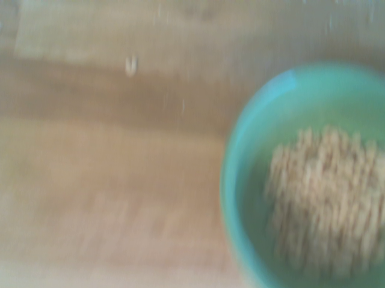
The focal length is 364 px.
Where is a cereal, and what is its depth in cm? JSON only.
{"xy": [328, 198], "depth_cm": 27.6}
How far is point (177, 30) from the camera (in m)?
0.311
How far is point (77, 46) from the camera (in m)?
0.290
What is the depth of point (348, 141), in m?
0.287
